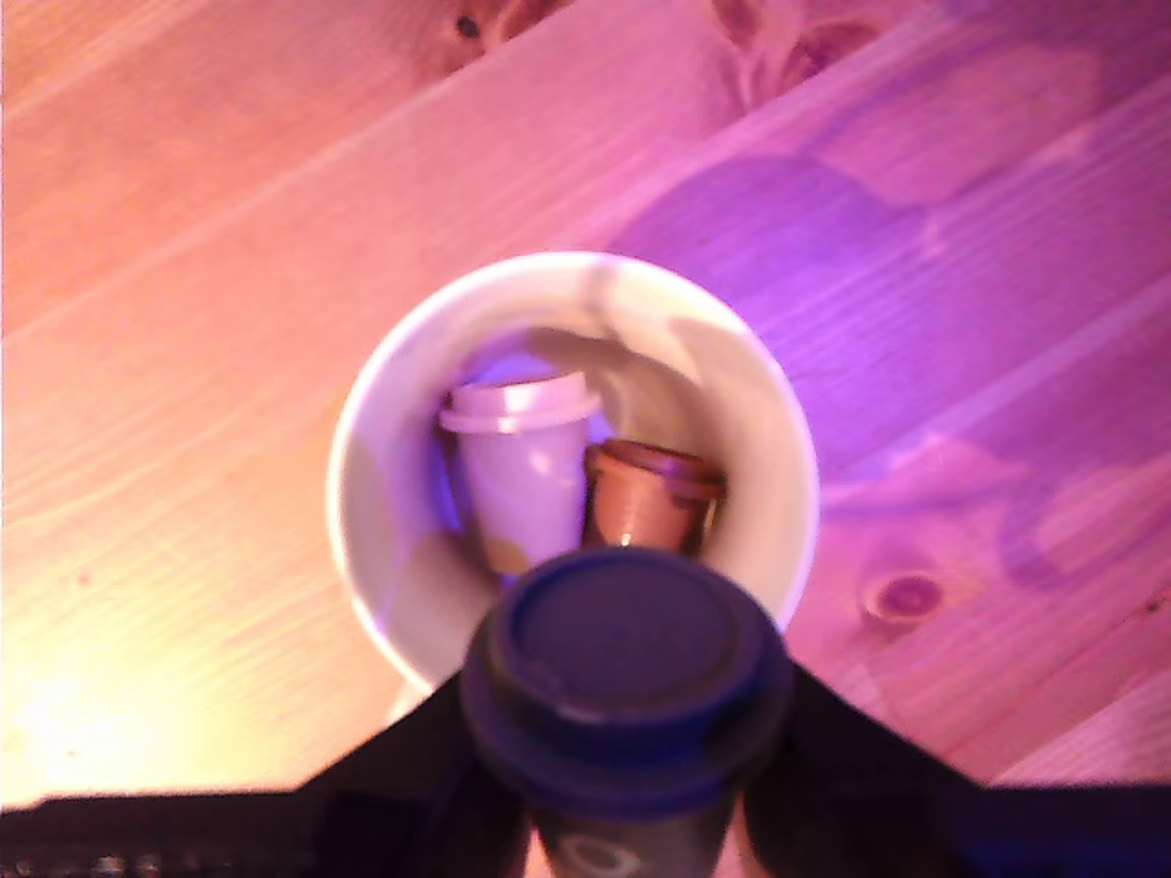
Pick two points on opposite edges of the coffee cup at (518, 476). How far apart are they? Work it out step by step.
Physical size ≈ 3.1 cm
Edges: (454, 482), (582, 471)
Apparent size = sqrt((582 - 454)^2 + (482 - 471)^2) = 128 px
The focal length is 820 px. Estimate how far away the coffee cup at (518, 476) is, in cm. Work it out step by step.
Depth = focal length * physical size / apparent size = 820 * 3.1 / 128 = 19.9 cm
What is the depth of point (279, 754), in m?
0.212
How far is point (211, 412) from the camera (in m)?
0.207
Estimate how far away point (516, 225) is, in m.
0.209
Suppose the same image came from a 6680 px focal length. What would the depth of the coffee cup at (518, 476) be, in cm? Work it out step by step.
Depth = focal length * physical size / apparent size = 6680 * 3.1 / 128 = 161.8 cm
